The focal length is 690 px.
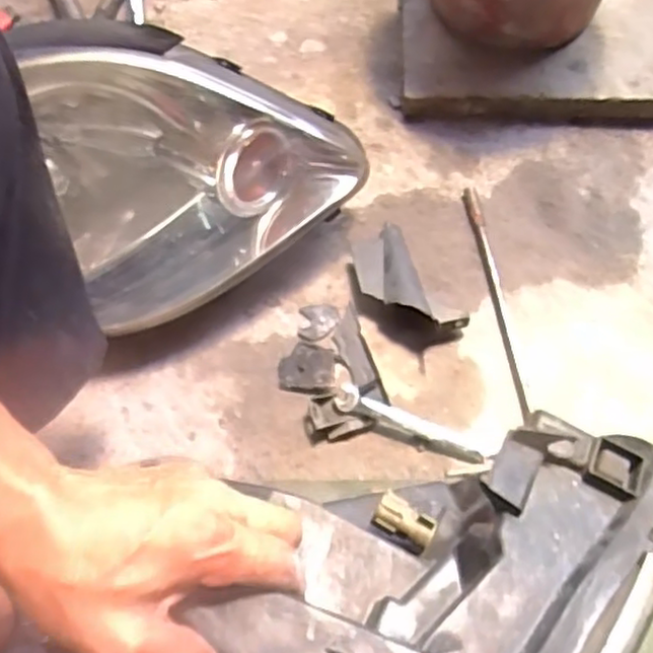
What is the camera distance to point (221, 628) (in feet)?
1.104

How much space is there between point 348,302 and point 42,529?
0.409 meters

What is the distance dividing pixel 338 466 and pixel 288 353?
11.3 cm

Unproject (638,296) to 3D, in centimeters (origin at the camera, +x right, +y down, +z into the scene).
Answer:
(32.0, -3.2, 70.1)

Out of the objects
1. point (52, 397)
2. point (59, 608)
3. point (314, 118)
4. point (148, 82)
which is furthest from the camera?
point (314, 118)

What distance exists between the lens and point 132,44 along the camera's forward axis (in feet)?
1.764

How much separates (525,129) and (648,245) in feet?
0.621

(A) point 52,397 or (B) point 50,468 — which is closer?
(B) point 50,468

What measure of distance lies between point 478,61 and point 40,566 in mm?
677

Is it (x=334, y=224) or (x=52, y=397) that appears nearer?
(x=52, y=397)

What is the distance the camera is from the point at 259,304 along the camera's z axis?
686 millimetres

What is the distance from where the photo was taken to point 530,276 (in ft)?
2.298

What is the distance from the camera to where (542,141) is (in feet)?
2.525

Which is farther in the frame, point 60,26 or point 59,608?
point 60,26

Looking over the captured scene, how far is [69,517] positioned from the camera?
1.048 feet

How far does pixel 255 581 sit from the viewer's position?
1.082ft

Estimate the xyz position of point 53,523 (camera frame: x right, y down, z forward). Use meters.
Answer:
(-0.116, 0.083, 0.316)

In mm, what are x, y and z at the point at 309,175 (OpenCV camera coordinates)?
(-15, -141, 636)

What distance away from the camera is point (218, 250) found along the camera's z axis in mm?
643

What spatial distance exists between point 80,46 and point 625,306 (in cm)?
56.0

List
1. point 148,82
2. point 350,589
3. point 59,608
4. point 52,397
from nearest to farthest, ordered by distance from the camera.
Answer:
point 59,608
point 350,589
point 52,397
point 148,82

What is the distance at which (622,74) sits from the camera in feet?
2.473

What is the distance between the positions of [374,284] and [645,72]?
41.7 centimetres
